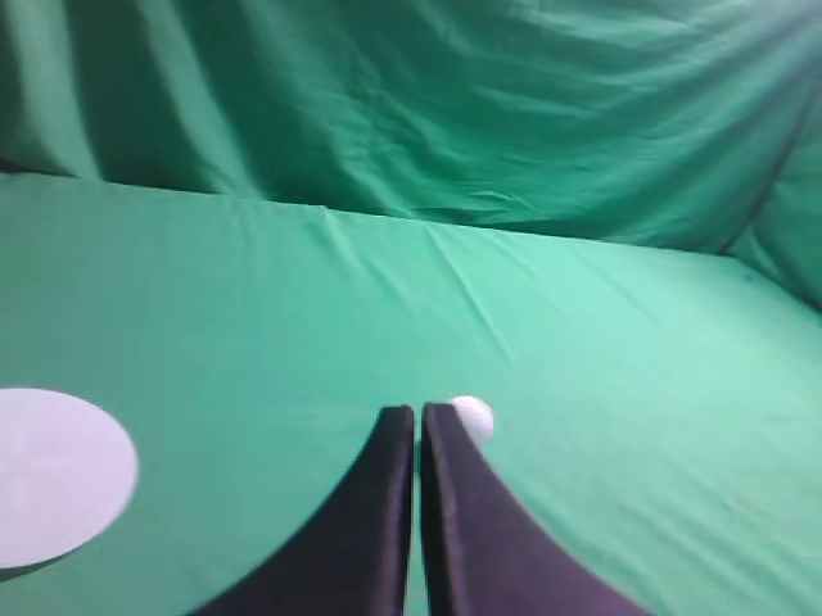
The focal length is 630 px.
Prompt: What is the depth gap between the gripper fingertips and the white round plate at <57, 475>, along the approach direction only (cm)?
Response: 17.7

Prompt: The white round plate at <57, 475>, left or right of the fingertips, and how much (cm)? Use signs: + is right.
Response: -19.1

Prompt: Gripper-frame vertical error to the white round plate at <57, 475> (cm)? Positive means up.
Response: -14.2

